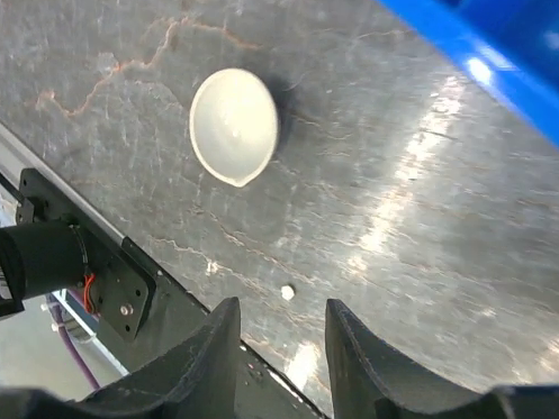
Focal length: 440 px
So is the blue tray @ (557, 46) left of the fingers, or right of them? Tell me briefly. Right, judging by the image.
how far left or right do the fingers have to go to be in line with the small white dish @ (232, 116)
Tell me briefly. From here, 3.1cm to the left.
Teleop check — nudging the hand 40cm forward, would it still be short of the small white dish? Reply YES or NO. NO
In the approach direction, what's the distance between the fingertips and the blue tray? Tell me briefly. About 9.8cm, forward only.
